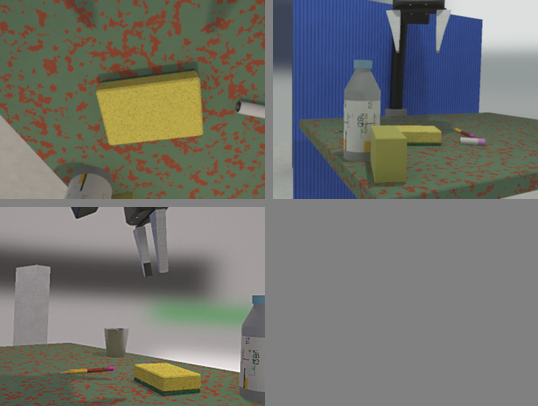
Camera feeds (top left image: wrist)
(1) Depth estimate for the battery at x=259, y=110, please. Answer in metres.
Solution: 0.30 m
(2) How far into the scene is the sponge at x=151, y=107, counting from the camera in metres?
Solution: 0.29 m
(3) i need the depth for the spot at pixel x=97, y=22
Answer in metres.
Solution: 0.28 m
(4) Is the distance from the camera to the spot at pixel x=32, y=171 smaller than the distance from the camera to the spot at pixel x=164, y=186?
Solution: no
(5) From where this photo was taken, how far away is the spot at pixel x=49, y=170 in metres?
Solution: 1.59 m
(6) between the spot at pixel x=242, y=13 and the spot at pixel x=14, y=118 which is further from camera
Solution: the spot at pixel x=14, y=118
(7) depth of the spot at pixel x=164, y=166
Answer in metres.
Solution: 0.36 m
